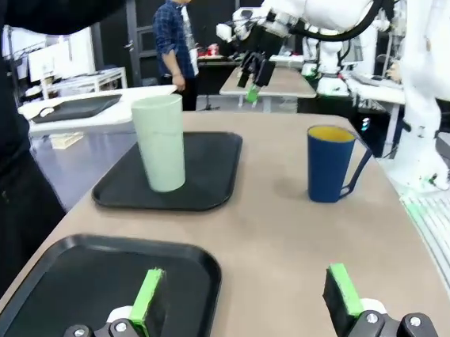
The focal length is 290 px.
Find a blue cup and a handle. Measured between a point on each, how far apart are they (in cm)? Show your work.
Blue cup: at (329, 142), depth ≈ 40.7 cm
Handle: at (351, 186), depth ≈ 48.6 cm
Difference in the image plane ≈ 8.8 cm
Depth difference = 48.6 - 40.7 = 7.9 cm
Straight-line distance = √(difference in the image plane² + depth difference²) = √(8.8² + 7.9²) = 11.8 cm
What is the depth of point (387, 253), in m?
0.372
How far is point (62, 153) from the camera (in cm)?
295.3
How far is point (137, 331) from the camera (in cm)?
9.4
